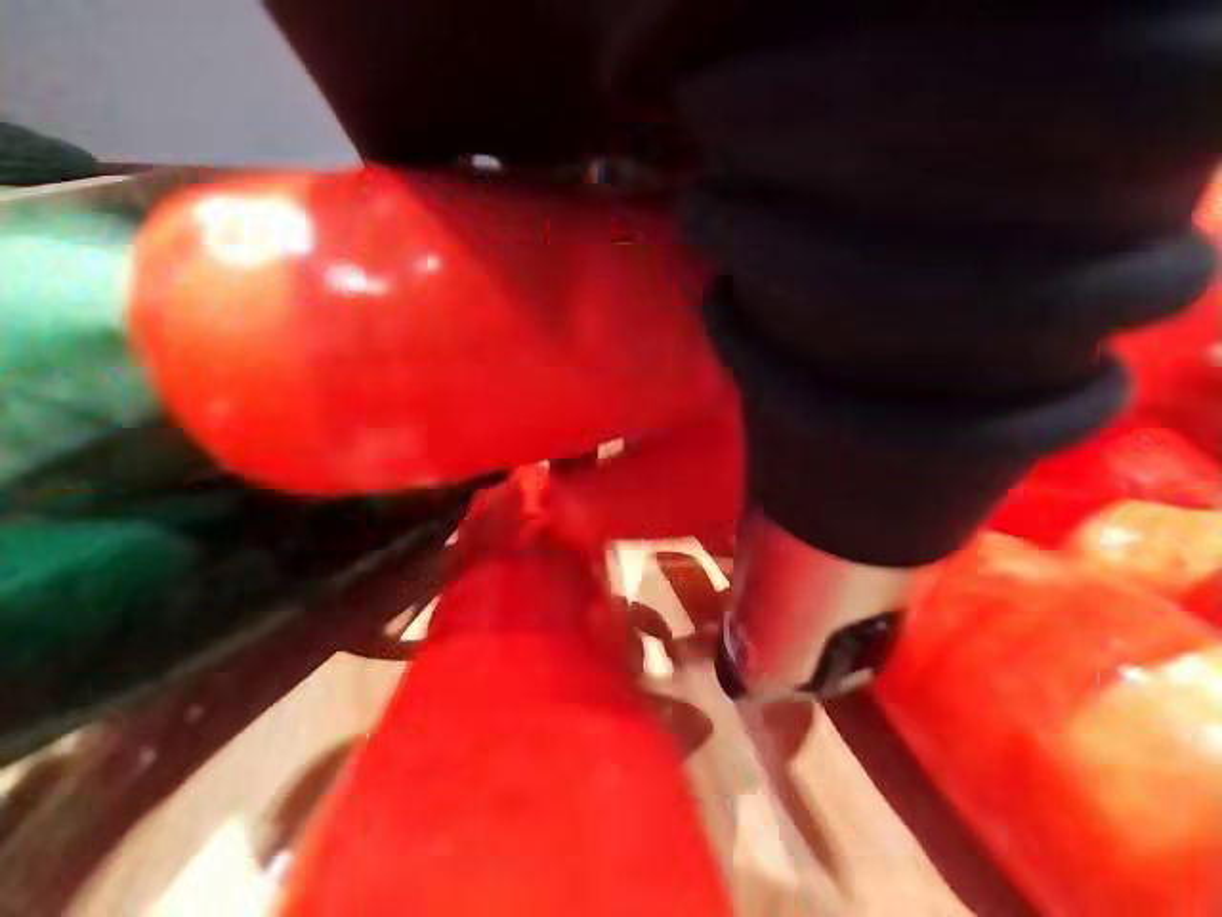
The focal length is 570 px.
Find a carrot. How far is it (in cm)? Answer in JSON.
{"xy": [421, 323], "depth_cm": 7.2}
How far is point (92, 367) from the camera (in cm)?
7.6
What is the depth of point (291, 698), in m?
0.128
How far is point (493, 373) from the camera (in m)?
0.075
